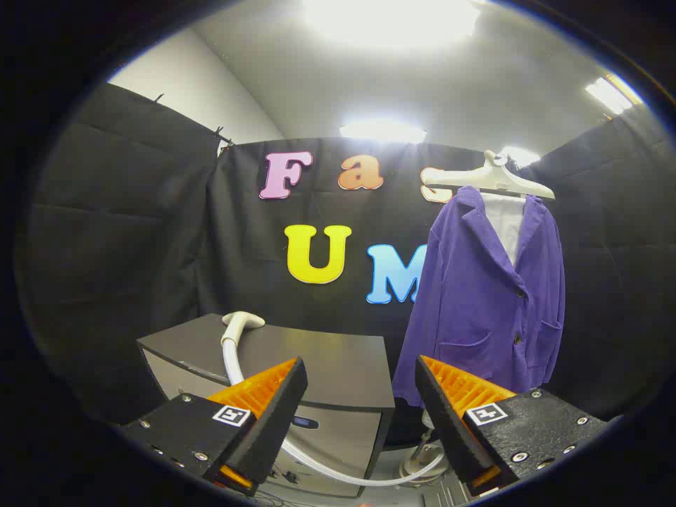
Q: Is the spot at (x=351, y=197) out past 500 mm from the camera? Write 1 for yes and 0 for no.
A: 1
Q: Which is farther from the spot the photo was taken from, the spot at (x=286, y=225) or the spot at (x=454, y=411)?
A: The spot at (x=286, y=225).
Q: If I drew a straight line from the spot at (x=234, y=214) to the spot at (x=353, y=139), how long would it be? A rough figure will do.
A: 802 mm.
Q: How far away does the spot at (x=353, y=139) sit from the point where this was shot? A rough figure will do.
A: 1161 mm.
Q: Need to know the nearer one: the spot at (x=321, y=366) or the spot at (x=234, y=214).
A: The spot at (x=321, y=366).
